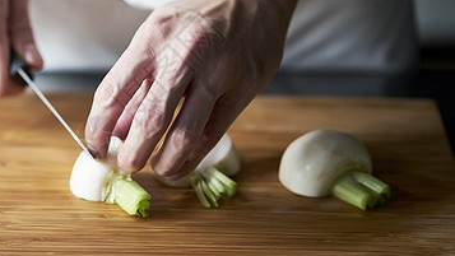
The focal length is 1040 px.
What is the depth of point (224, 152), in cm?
66.0
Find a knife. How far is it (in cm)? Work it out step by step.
Pixel: (27, 79)
Endpoints: (10, 51), (93, 158)
Size in the image = sqrt((93 - 10)^2 + (158 - 51)^2) = 135 px
Actual size ≈ 9.2 cm
Depth = focal length * actual size / size in the image = 1040 * 9.2 / 135 = 70.9 cm
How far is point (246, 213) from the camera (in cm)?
63.4
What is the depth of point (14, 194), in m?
0.65
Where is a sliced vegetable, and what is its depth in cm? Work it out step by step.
Pixel: (332, 170)
Endpoints: (284, 152), (389, 190)
Size in the image = sqrt((389 - 284)^2 + (190 - 152)^2) = 112 px
Actual size ≈ 6.9 cm
Depth = focal length * actual size / size in the image = 1040 * 6.9 / 112 = 64.1 cm
